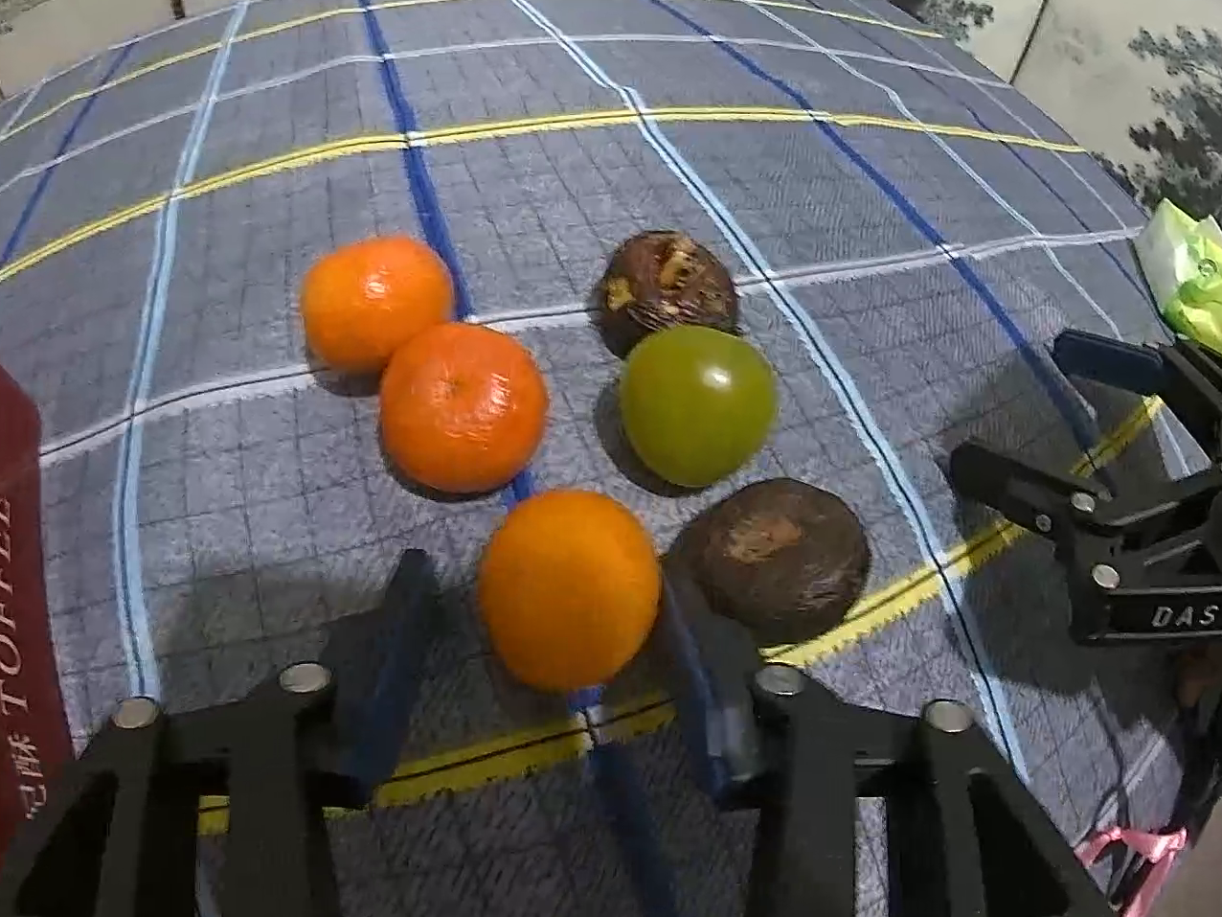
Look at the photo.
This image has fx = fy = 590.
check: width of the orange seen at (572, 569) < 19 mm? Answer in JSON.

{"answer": false}

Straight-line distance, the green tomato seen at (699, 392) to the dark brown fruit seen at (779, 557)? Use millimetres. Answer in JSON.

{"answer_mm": 38}

